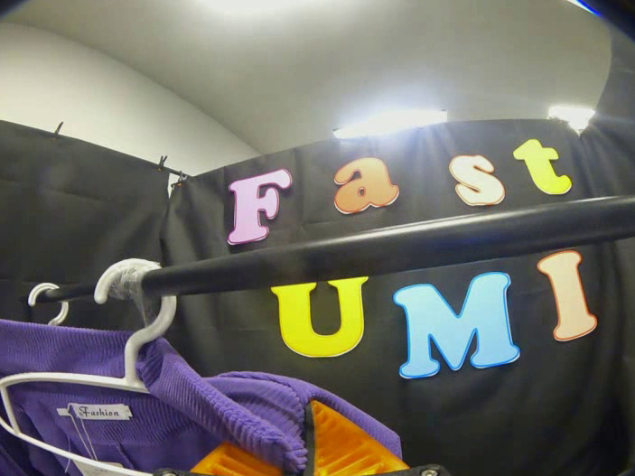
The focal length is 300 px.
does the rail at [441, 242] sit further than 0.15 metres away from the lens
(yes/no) no
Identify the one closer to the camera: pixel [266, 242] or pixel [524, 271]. pixel [524, 271]
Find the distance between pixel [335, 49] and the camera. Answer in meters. 1.71 metres
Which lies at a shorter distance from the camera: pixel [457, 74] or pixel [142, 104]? pixel [142, 104]
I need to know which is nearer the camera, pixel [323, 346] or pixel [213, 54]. pixel [323, 346]
